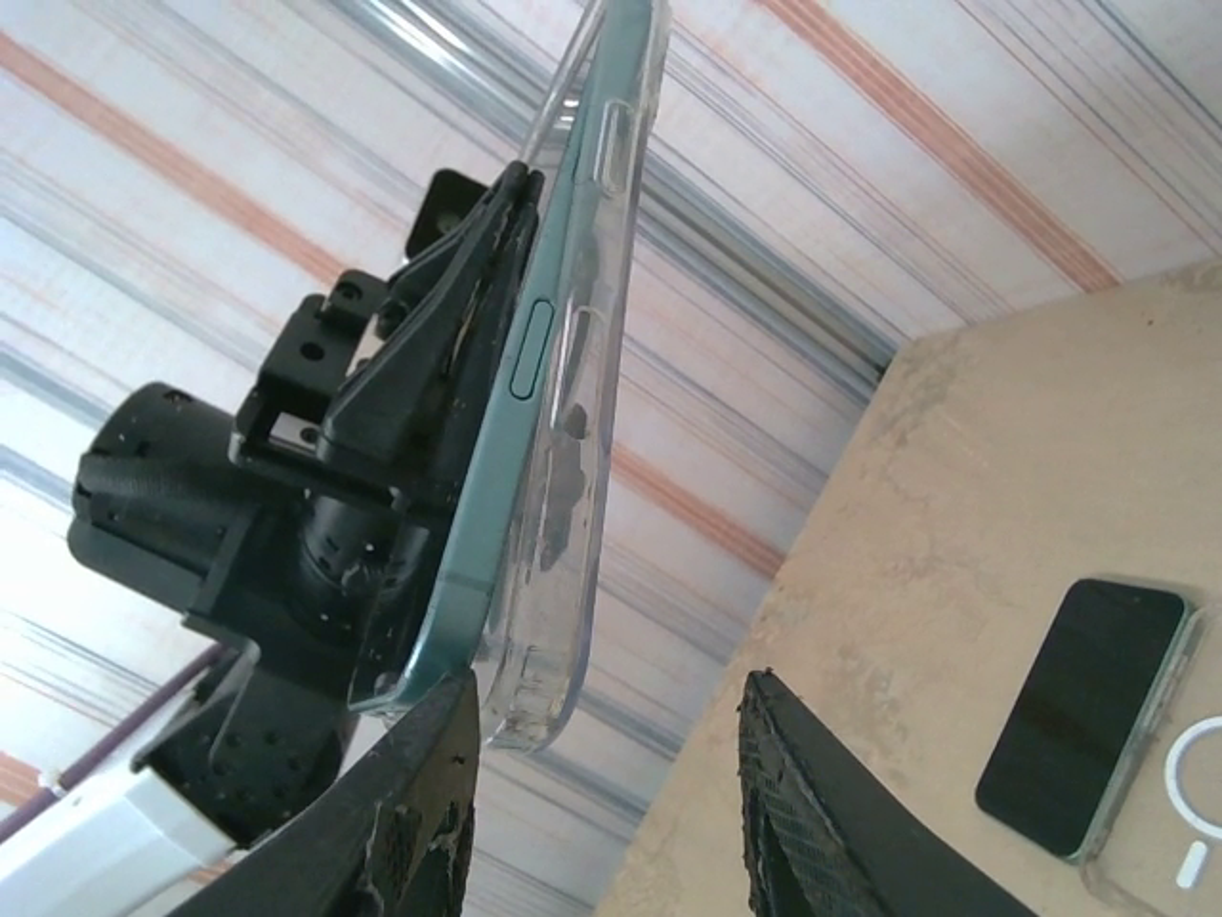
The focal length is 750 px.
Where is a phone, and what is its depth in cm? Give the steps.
Location: (1096, 686)
Endpoints: (1026, 835), (1144, 588)
Span in pixels = √((1144 − 1026)² + (835 − 588)²) = 274 px
Real span ≈ 14.4 cm
Distance from the camera = focal length × real span ÷ span in pixels = 750 × 14.4 ÷ 274 = 39.4 cm
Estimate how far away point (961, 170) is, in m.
0.559
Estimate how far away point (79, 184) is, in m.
0.666
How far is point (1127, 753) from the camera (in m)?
0.361
